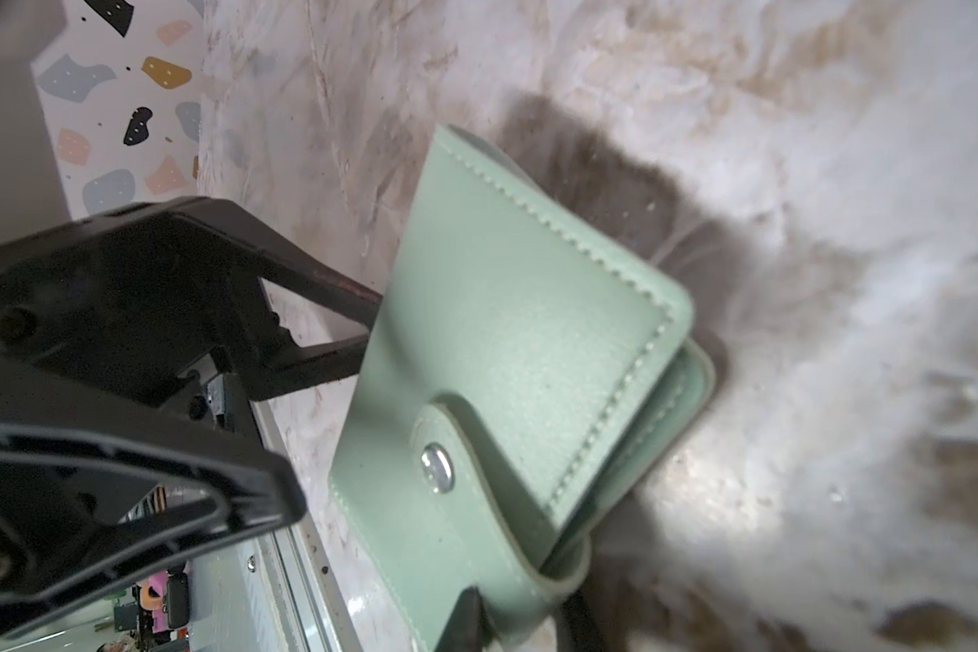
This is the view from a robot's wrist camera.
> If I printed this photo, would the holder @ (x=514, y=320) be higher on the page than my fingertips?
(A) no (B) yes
B
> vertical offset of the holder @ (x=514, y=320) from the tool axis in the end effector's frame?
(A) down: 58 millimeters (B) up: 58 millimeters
B
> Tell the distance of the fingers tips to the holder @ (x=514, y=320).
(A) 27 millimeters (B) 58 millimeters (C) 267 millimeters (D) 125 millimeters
B
